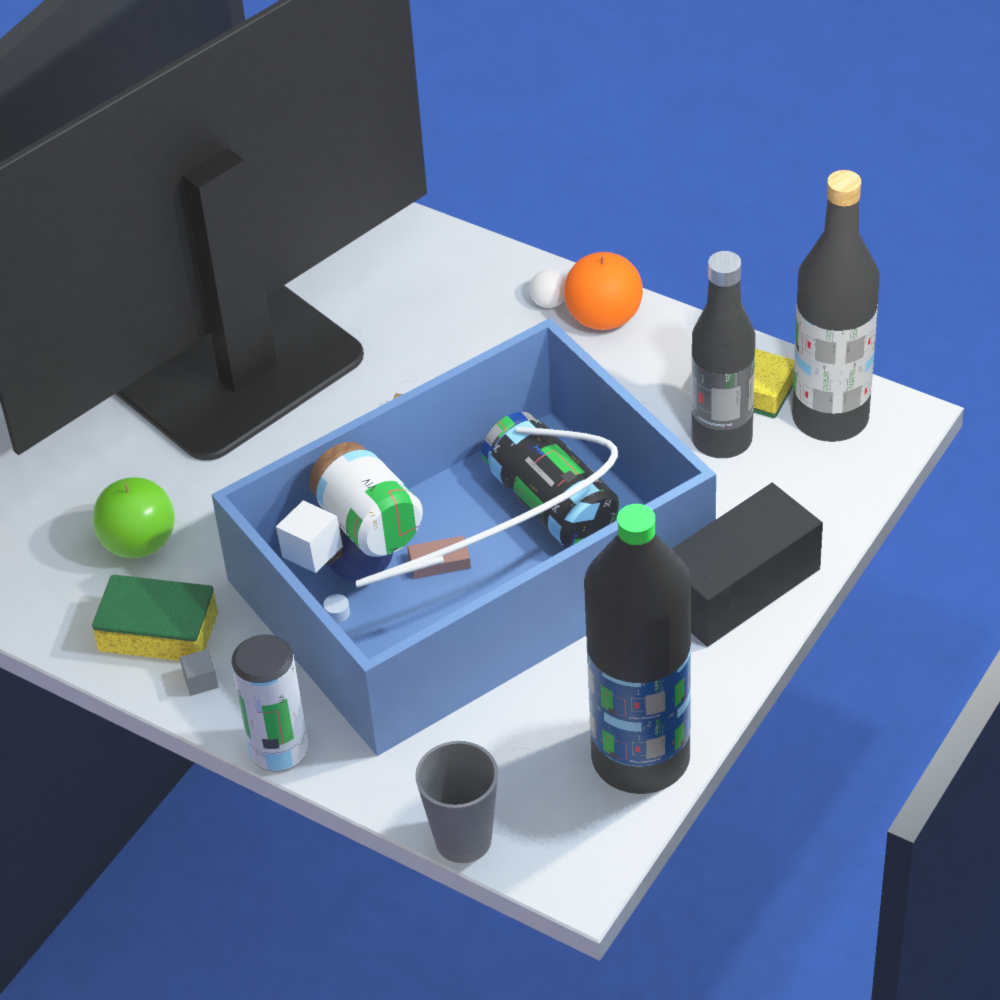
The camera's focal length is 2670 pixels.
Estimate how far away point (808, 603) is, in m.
2.47
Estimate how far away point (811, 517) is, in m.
2.45
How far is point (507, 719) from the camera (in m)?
2.39
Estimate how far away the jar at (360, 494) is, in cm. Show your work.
Actual size ≈ 11.2 cm
Opposite edges: (322, 455), (407, 542)
Size in the image = √((407 − 322)² + (542 − 455)²) = 122 px
Depth = focal length × actual size ÷ size in the image = 2670 × 11.2 ÷ 122 = 245.1 cm
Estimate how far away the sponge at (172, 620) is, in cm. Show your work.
Actual size ≈ 10.6 cm
Opposite edges: (97, 612), (213, 625)
Size in the image = √((213 − 97)² + (625 − 612)²) = 117 px
Depth = focal length × actual size ÷ size in the image = 2670 × 10.6 ÷ 117 = 241.9 cm
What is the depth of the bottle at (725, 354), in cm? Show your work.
Actual size ≈ 5.8 cm
Opposite edges: (692, 354), (754, 355)
Size in the image = √((754 − 692)² + (355 − 354)²) = 62 px
Depth = focal length × actual size ÷ size in the image = 2670 × 5.8 ÷ 62 = 249.8 cm
